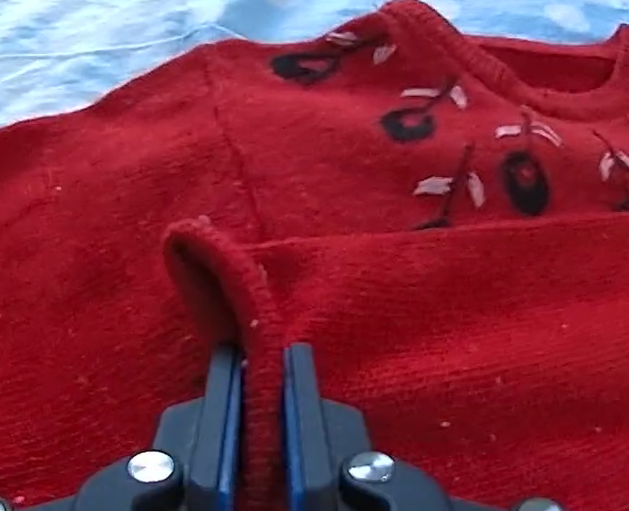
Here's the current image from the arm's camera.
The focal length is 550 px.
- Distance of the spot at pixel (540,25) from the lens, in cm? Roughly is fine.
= 26
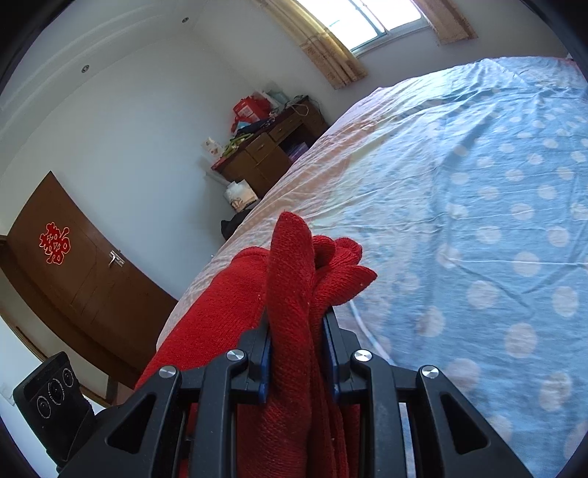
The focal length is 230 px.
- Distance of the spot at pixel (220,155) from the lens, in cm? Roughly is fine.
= 190
